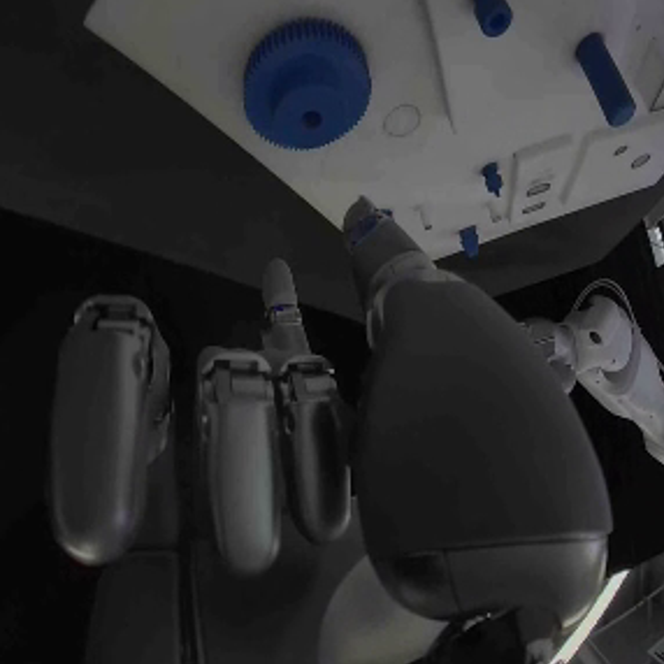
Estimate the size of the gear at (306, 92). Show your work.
True size ≈ 5.0 cm
Opposite edges: (306, 19), (306, 149)
Apparent size = 149 - 19 = 130 px
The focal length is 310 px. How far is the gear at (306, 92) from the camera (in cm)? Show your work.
Distance = focal length × true size / apparent size = 310 × 5.0 / 130 = 11.9 cm
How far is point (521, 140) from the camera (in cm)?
20.0
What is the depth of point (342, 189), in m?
0.223
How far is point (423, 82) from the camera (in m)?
0.146
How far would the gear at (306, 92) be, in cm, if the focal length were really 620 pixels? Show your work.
Distance = focal length × true size / apparent size = 620 × 5.0 / 130 = 23.8 cm
